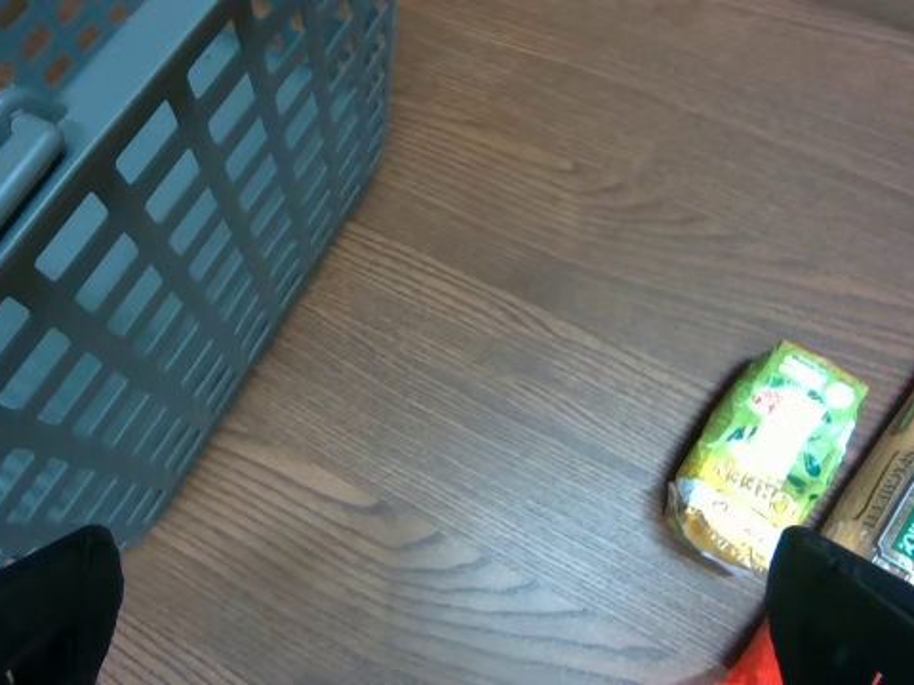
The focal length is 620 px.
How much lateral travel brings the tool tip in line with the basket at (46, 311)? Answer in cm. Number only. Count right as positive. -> -10.9
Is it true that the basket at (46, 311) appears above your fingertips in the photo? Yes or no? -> yes
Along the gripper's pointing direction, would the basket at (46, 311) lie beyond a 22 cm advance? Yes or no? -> no
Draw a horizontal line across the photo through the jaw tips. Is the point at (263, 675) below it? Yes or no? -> yes
